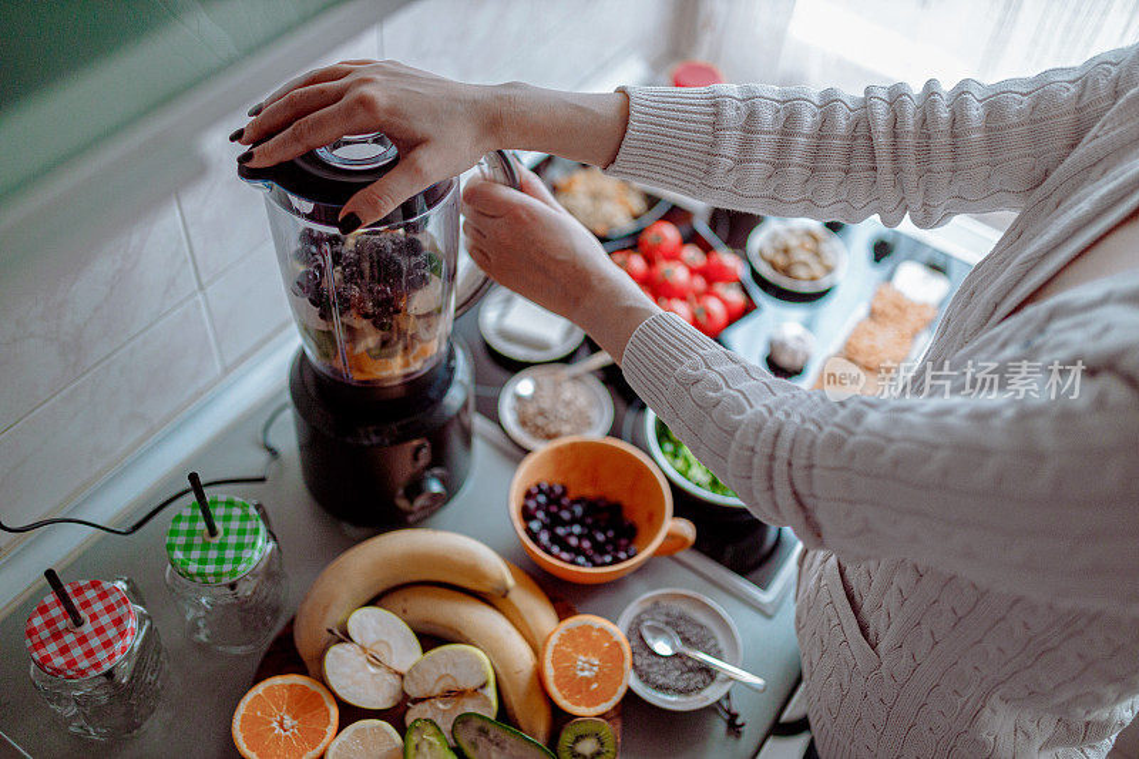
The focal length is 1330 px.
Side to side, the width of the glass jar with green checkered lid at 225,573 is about 91 mm.
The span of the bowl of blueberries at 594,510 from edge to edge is 132 mm.
